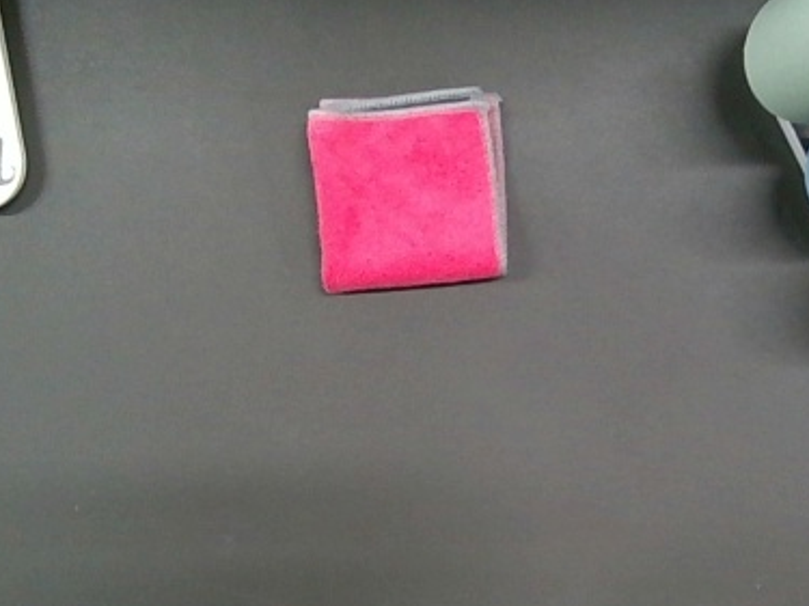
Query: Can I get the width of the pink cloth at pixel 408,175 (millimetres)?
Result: 118
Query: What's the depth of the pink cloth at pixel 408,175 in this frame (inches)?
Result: 21.1
